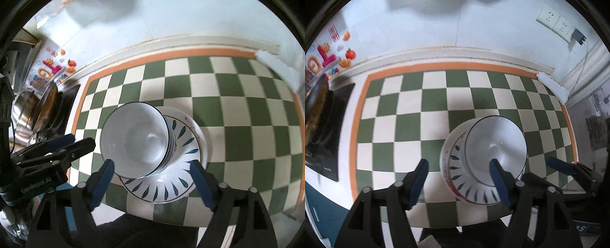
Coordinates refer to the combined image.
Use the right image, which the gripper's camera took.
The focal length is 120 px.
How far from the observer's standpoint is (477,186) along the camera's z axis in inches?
9.45

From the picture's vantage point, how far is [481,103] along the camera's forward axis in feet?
1.127

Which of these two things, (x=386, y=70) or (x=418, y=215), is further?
(x=386, y=70)

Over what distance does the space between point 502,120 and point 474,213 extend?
0.240m

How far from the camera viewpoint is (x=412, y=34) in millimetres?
291

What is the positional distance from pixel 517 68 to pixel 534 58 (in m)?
0.127

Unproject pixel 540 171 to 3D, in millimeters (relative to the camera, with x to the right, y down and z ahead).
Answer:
(264, 136, 294)

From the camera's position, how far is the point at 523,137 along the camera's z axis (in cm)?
18.3

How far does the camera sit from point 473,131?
0.584ft

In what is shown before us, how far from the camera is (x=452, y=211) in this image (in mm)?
241

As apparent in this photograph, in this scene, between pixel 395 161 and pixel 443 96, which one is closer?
pixel 395 161

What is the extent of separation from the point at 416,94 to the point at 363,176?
30.3 cm

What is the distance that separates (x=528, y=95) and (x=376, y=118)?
543 mm

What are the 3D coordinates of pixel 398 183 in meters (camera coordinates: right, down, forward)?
(-0.043, 0.039, 0.068)

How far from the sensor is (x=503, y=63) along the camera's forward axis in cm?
42.4

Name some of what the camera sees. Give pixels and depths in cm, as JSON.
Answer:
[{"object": "bowls", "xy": [495, 149], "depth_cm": 20.5}, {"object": "plate", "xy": [455, 172], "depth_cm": 23.9}]

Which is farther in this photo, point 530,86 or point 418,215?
point 530,86

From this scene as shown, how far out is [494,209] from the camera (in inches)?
9.78
